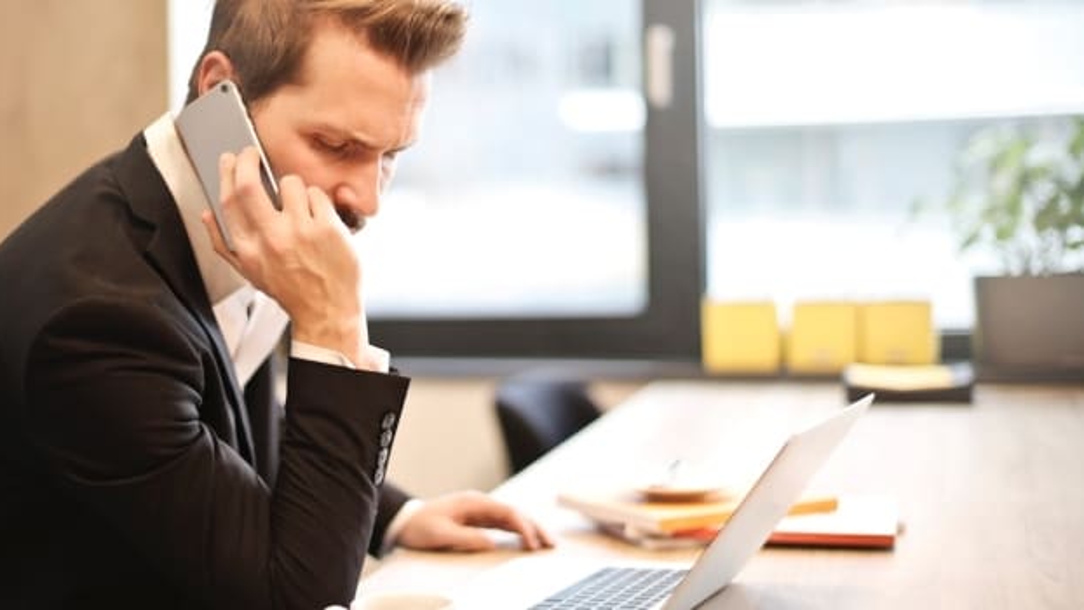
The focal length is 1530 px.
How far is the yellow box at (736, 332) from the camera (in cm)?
326.0
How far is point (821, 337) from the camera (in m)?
3.211
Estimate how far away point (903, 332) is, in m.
3.158
